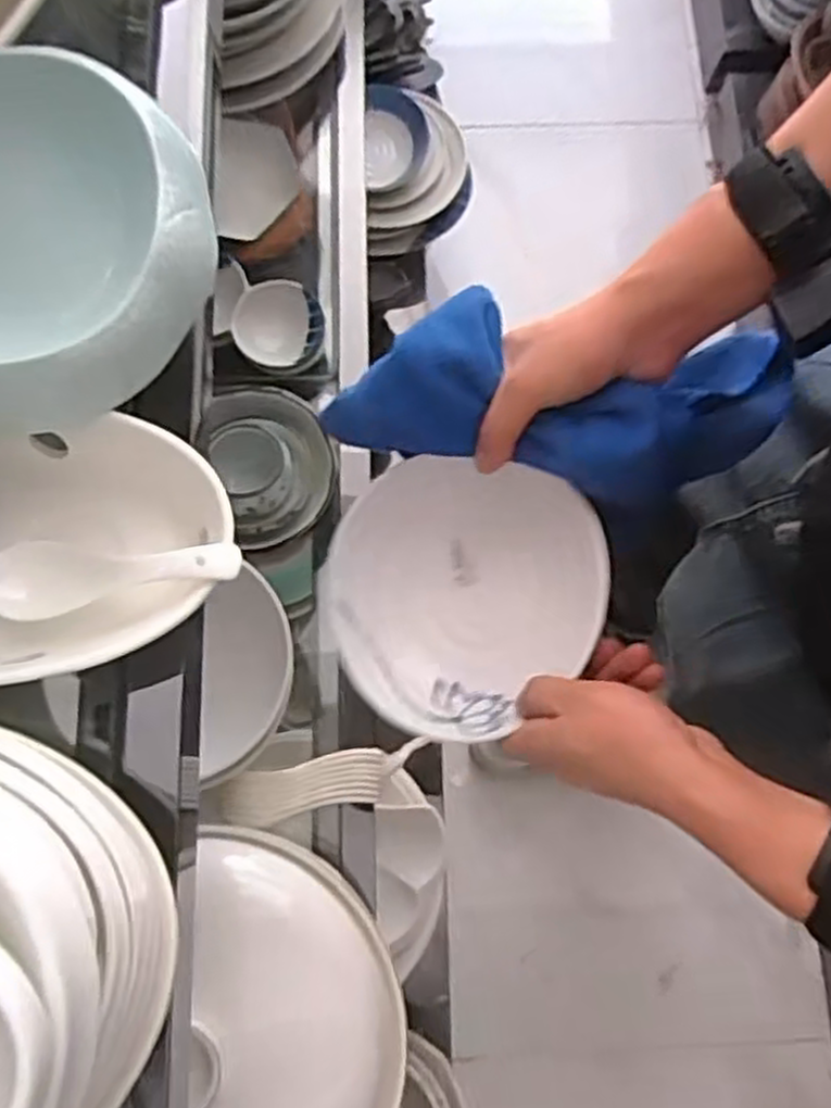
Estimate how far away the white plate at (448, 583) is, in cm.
55.5
